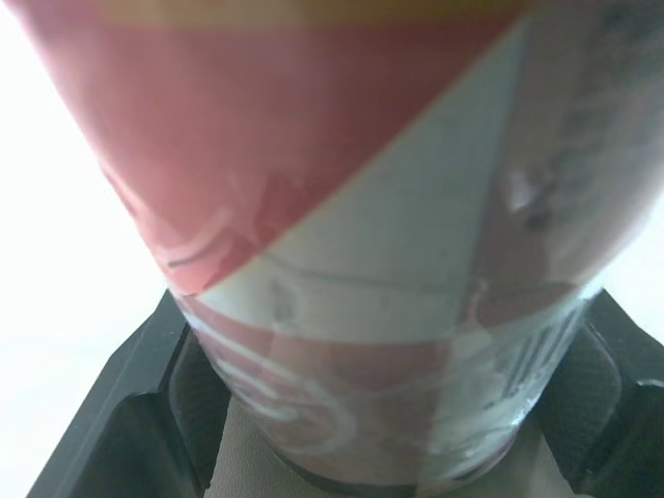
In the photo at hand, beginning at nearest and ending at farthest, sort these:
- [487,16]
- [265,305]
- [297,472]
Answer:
[487,16], [265,305], [297,472]

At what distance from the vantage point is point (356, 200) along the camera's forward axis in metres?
0.04

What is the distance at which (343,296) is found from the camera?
0.157 ft

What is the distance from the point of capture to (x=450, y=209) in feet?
0.13

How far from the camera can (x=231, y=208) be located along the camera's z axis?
4.4cm

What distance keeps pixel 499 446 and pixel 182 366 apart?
0.179 ft

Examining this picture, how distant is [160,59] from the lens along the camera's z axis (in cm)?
3.6

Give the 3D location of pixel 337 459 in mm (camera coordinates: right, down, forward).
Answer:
(1, 33, 63)

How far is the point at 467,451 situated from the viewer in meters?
0.06

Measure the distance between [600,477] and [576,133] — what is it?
55mm

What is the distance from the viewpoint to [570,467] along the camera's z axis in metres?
0.07

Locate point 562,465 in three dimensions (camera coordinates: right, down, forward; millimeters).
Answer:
(38, 36, 67)

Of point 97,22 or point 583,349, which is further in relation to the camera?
point 583,349

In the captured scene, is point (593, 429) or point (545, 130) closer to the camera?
point (545, 130)

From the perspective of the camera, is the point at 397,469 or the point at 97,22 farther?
the point at 397,469

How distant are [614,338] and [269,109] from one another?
0.06m

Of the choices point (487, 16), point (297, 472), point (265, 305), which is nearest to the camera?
point (487, 16)

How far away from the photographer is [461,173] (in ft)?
0.13

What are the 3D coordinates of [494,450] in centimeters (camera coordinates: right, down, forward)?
(2.8, 3.5, 6.9)

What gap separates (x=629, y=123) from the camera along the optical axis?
0.04 metres

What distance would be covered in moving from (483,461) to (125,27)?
7.9 centimetres

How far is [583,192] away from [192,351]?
58 mm

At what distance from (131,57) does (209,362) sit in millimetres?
48
